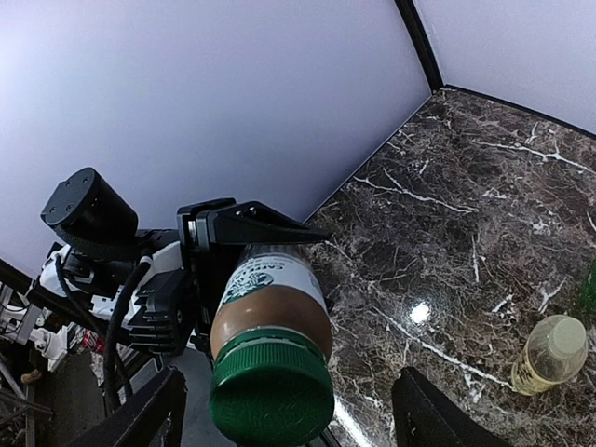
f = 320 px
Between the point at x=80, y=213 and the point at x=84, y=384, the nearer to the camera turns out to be the point at x=80, y=213.
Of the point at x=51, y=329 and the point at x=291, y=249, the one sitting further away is the point at x=51, y=329.
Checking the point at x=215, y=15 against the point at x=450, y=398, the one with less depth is the point at x=450, y=398.
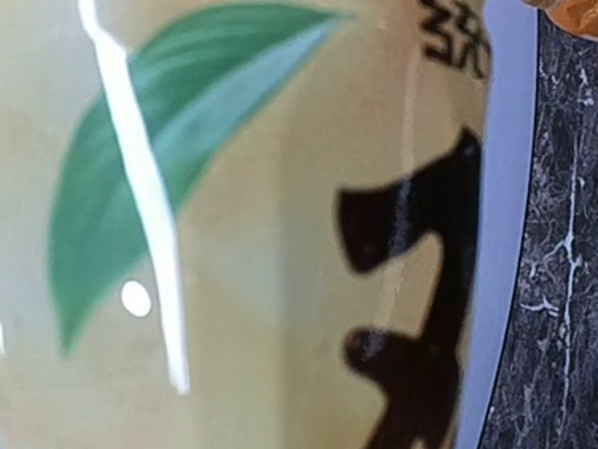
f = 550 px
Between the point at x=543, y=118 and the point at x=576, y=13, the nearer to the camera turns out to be the point at x=576, y=13.
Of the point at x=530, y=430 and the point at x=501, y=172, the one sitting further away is the point at x=501, y=172.
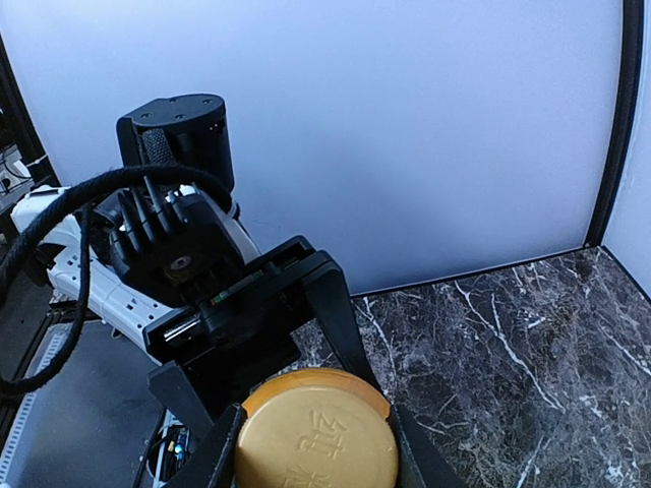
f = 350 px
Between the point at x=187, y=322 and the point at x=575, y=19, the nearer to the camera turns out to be the point at x=187, y=322.
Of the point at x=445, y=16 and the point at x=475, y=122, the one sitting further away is the point at x=475, y=122.
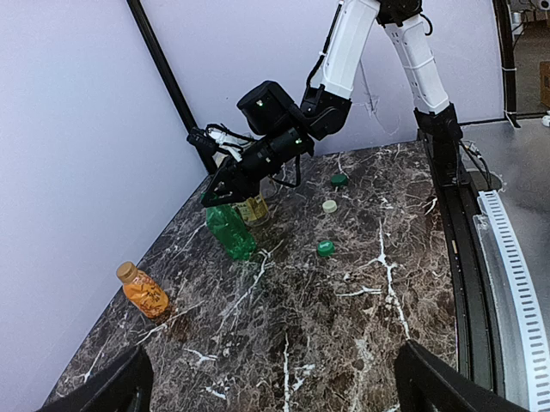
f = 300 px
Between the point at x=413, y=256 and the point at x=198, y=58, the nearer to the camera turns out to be the point at x=413, y=256.
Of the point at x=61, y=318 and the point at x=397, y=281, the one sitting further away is the point at x=61, y=318.
